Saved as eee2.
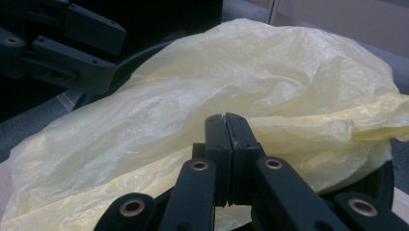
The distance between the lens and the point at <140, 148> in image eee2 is 6.4 inches.
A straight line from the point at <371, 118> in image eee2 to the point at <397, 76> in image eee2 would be 78.8 inches long.
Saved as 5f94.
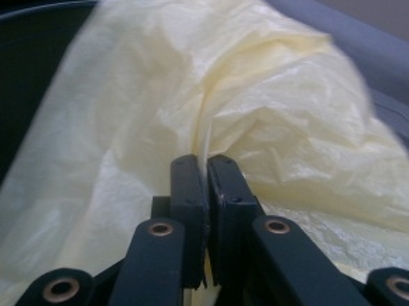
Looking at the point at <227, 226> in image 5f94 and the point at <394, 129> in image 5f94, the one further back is the point at <394, 129> in image 5f94.
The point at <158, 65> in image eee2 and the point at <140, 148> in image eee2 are 3.5 inches apart.
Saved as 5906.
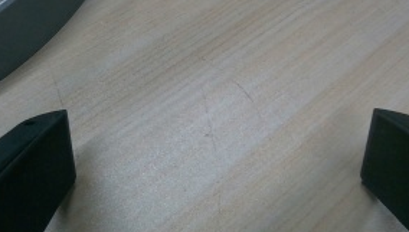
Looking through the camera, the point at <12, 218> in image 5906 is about 2.4 inches away.
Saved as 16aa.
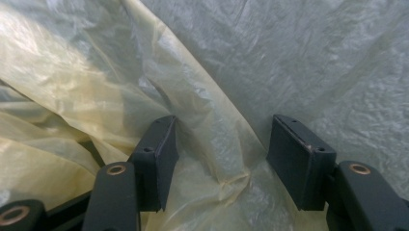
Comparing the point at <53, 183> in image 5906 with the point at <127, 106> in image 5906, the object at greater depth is the point at <127, 106> in image 5906.
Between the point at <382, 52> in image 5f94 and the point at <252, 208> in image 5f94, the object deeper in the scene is the point at <382, 52> in image 5f94.
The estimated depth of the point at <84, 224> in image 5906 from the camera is 3.6 inches.
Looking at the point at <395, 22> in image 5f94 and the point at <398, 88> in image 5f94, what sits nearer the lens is the point at <395, 22> in image 5f94.
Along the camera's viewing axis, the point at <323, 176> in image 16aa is 2.8 inches out.
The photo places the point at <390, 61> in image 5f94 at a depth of 71.2 inches.
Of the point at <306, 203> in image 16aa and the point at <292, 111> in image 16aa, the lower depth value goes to the point at <306, 203> in image 16aa.
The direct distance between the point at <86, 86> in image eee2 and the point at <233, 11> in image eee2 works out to 94.2 inches.
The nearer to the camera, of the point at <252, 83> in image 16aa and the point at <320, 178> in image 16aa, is the point at <320, 178> in image 16aa.
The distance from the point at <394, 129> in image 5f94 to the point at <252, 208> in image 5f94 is 65.8 inches.
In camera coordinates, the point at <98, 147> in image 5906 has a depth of 4.0 inches.
